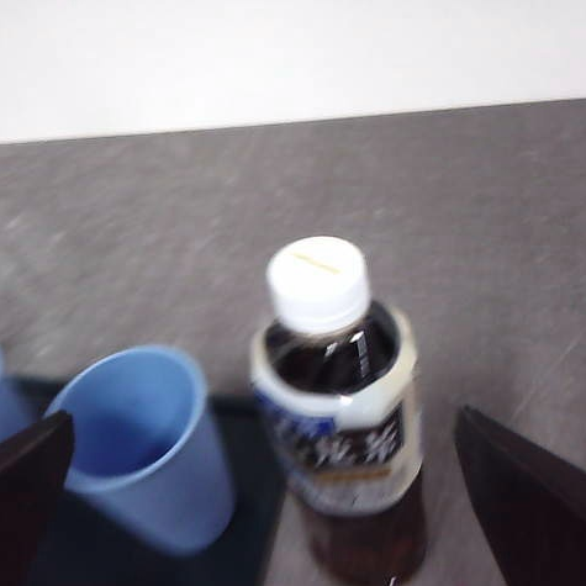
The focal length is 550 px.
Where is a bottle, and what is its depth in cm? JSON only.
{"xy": [334, 359], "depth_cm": 18.1}
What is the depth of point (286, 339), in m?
0.19
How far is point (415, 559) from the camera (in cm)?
28.6
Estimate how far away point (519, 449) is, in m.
0.10
